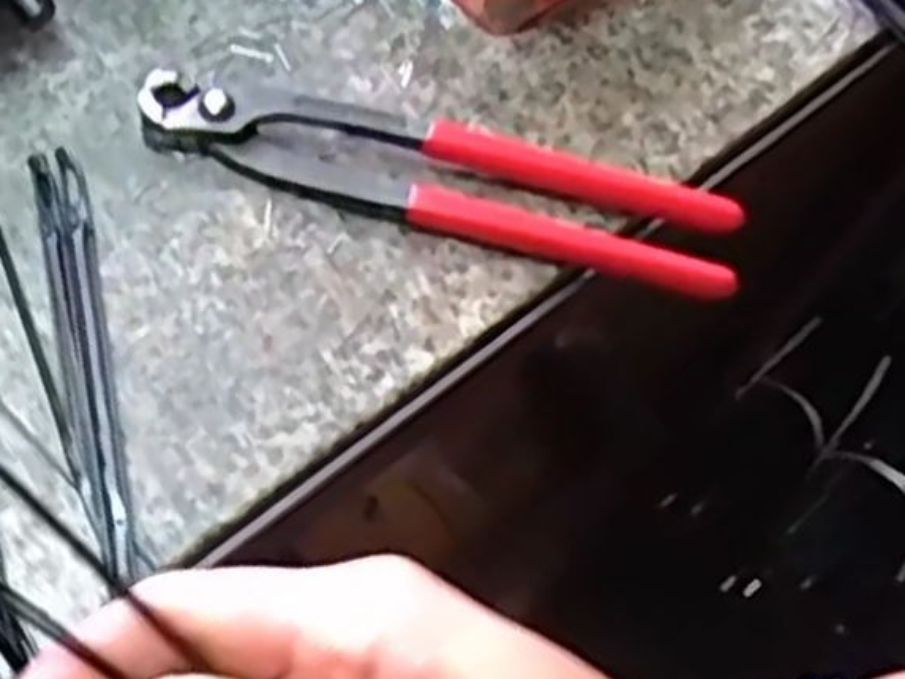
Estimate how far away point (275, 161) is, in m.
0.40
